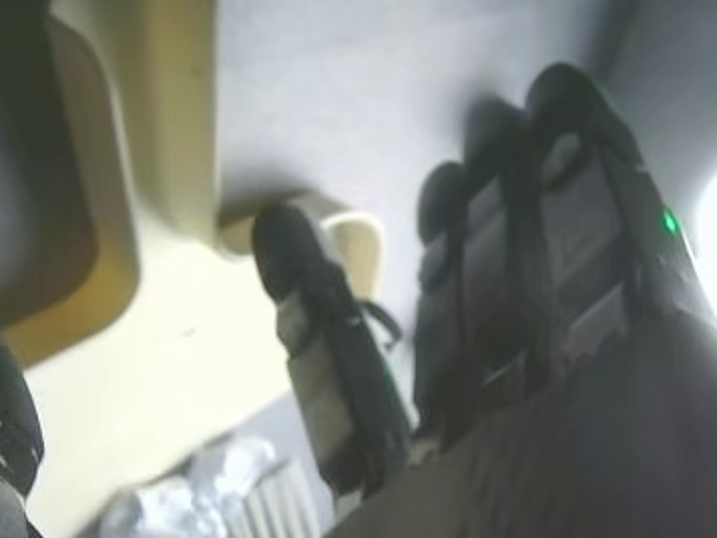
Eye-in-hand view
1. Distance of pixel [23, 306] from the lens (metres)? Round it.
0.17 m or so.
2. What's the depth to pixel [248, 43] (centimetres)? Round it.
I'd say 18 cm.
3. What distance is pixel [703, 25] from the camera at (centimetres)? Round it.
The camera is 33 cm from pixel [703, 25].
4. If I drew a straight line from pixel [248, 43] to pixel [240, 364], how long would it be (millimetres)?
They're about 115 mm apart.
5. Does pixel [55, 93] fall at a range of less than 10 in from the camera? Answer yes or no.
yes
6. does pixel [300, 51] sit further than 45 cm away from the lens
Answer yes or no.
no
